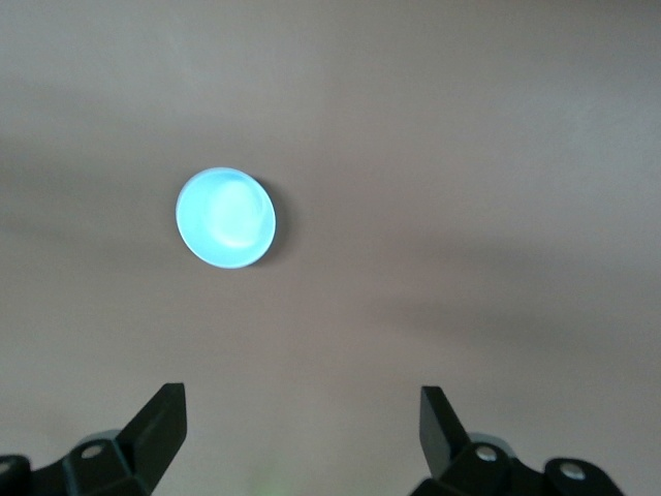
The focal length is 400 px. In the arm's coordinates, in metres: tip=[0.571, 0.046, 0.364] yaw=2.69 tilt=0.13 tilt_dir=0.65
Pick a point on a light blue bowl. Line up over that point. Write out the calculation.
Light blue bowl: at (225, 214)
Going straight down, the gripper lands at: (338, 230)
Gap right in the image ≈ -0.146 m
Gap up in the image ≈ 0.021 m
Image right, in the arm's axes = (cos(yaw), sin(yaw)) = (cos(2.69), sin(2.69)) = (-0.900, 0.436)
Image up, in the arm's axes = (-sin(yaw), cos(yaw)) = (-0.436, -0.900)
Move = gap right × image right + gap up × image up = -0.146 × (-0.900, 0.436) + 0.021 × (-0.436, -0.900) = (0.122, -0.083) m
New position = tip + move = (0.571, 0.046) + (0.122, -0.083) = (0.693, -0.037) m
Length of the move = √(0.122² + (-0.083)²) = 0.148 m
Lined up to begin with (within 0.02 m)? 0.148 ≥ 0.02, so no
